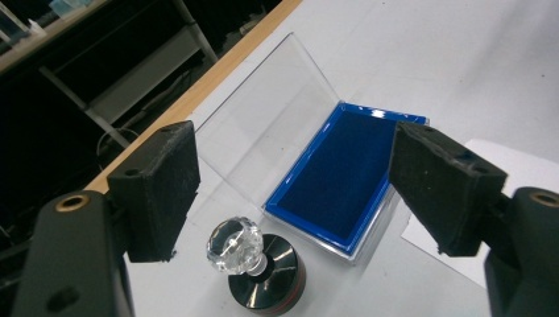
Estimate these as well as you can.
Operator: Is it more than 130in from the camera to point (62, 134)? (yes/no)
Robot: No
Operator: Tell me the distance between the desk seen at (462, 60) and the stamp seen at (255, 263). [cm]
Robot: About 28.3cm, straight-line.
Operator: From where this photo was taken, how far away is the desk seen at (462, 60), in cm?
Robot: Its depth is about 28.7cm.
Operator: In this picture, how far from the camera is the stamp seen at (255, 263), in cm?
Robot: Estimated at 16.8cm.
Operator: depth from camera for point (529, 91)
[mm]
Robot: Close to 236mm.
